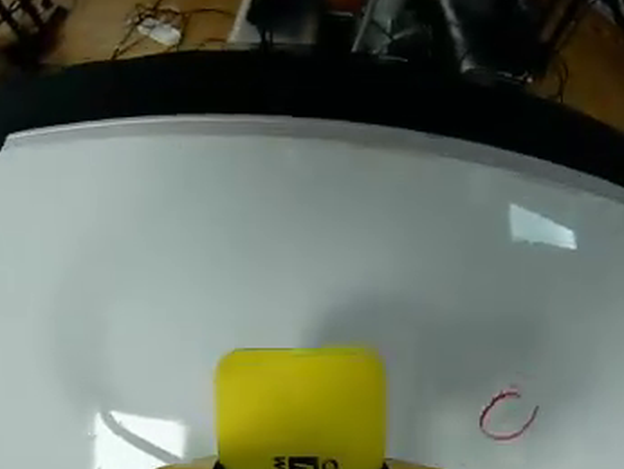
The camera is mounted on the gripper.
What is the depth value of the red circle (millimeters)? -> 169
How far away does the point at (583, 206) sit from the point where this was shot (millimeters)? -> 215
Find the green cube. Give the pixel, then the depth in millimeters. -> Not in frame
